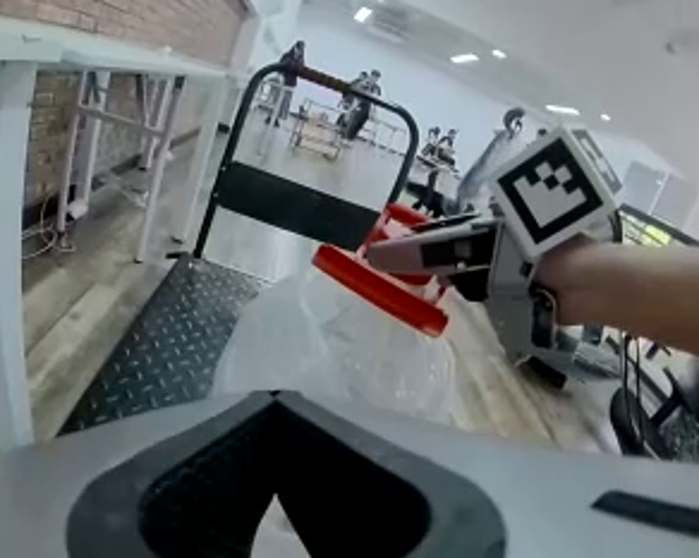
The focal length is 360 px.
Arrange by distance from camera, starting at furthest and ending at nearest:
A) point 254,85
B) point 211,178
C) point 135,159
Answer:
point 211,178, point 135,159, point 254,85

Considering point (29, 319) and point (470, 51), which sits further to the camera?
point (470, 51)

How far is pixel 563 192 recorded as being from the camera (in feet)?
0.75

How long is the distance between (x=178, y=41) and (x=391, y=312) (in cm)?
237.2

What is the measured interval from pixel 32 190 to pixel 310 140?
12.644 ft

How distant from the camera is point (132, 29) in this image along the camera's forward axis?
3.929 feet

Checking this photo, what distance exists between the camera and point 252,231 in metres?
1.88

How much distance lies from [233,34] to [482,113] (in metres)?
3.37

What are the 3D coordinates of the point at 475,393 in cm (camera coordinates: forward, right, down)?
(150.7, 52.3, 47.5)

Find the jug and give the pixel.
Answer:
[367,343]

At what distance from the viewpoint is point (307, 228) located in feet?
3.37

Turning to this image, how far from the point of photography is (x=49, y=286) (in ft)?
2.88

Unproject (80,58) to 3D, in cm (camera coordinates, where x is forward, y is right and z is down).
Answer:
(27.2, -28.2, -23.5)

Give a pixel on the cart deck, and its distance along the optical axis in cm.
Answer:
(175, 334), 78.9 cm

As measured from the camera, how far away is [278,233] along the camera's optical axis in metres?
2.01

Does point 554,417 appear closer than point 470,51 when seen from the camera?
Yes

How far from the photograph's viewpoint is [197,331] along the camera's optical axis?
0.83 m

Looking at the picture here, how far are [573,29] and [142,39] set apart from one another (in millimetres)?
4605

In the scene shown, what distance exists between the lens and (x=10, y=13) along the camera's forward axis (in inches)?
20.63
